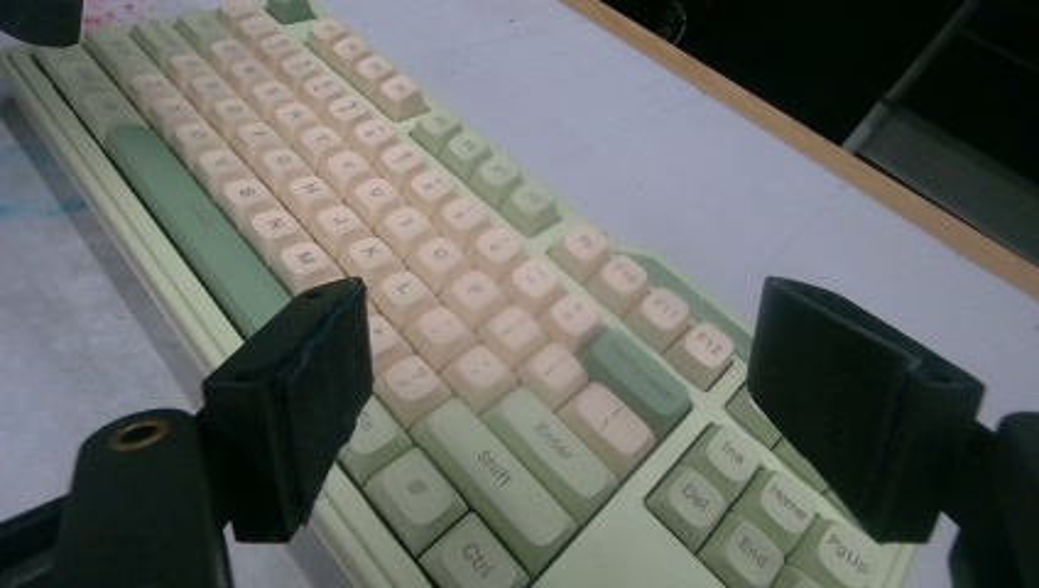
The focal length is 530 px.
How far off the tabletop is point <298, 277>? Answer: It's 2.9 cm up.
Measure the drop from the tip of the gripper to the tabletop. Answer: The tips are 8.2 cm up.
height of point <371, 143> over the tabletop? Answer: Its height is 3.4 cm.
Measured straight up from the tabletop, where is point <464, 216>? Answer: Its height is 3.4 cm.
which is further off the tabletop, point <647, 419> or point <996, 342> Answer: It's point <647, 419>.
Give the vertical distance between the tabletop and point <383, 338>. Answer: It's 3.0 cm up.
